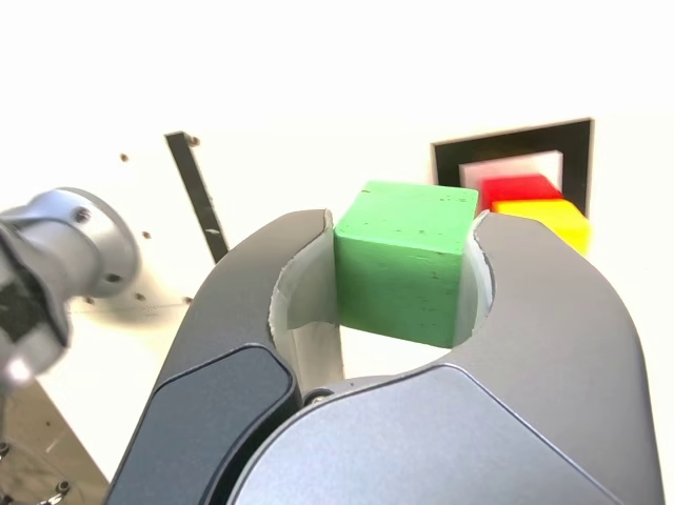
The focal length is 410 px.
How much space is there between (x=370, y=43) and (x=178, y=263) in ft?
0.770

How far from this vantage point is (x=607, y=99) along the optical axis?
244 millimetres

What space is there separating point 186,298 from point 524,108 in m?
0.310

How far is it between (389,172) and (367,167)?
1.6cm

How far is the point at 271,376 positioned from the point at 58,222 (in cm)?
33.8

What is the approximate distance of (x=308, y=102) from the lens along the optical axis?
275 mm

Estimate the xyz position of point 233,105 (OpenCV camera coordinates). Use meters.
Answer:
(-0.070, -0.103, 0.285)

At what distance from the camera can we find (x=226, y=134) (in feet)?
0.969

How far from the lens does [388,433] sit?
55 millimetres

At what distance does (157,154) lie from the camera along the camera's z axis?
0.312 m

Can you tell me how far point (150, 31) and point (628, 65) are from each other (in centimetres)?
29.7

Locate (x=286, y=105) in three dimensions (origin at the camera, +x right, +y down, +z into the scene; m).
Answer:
(-0.032, -0.100, 0.279)

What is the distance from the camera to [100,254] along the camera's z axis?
13.51 inches

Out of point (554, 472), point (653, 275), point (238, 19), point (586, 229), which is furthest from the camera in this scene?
point (653, 275)

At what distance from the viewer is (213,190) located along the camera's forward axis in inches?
12.55

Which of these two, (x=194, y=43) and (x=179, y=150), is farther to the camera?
(x=179, y=150)

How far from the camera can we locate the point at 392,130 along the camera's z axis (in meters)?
0.275

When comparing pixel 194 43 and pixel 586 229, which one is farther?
pixel 194 43

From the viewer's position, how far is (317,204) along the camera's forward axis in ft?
1.013

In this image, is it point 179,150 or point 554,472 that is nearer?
point 554,472

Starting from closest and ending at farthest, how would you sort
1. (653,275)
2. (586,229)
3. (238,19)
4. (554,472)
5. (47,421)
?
(554,472) → (586,229) → (238,19) → (653,275) → (47,421)

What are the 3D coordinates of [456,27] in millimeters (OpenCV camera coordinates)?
(72, -133, 241)
